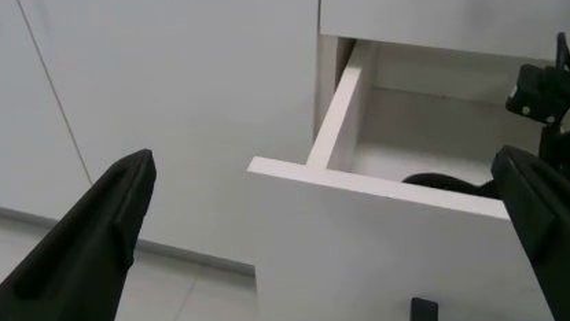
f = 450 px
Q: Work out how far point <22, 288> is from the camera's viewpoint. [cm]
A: Point <22, 288> sits about 8.1 centimetres away.
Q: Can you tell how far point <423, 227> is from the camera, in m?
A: Roughly 0.307 metres from the viewpoint.
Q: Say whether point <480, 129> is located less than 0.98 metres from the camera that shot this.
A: Yes
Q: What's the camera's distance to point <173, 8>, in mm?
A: 517 millimetres.
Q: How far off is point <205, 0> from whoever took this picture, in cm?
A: Somewhere near 50.2 centimetres.
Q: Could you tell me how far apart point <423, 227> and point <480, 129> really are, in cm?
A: Approximately 38.5 centimetres.
